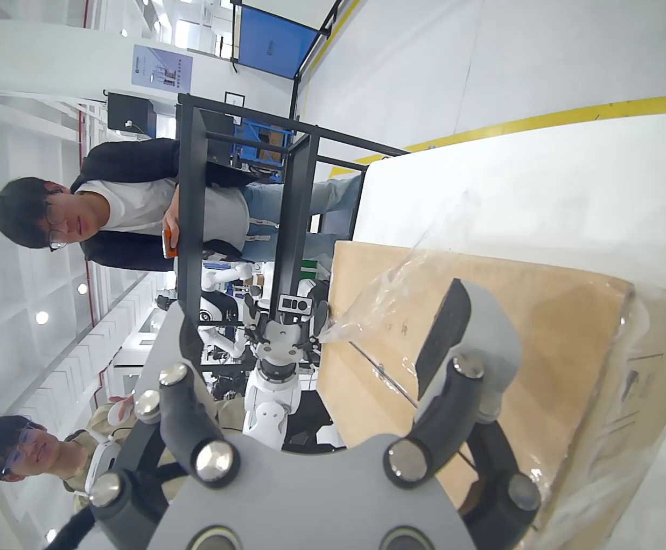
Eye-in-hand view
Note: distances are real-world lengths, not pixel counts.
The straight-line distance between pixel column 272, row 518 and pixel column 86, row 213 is 951 mm.
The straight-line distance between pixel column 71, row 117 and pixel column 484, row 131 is 5277 mm.
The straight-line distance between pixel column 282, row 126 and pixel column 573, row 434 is 720 mm.
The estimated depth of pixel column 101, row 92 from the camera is 2577 mm.
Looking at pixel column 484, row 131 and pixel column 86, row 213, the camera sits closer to pixel column 86, row 213.
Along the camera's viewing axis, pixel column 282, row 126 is 633 mm out.
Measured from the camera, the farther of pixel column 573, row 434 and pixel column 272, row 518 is pixel column 573, row 434.
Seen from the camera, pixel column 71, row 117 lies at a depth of 3328 mm.
